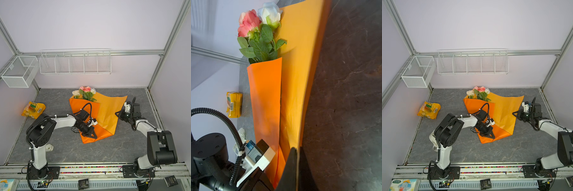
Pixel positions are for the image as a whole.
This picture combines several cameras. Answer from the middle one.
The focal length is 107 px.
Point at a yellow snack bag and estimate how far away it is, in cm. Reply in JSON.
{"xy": [234, 104], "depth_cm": 61.9}
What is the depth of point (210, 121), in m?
0.682
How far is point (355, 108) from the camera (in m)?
0.153
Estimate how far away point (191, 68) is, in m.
0.658
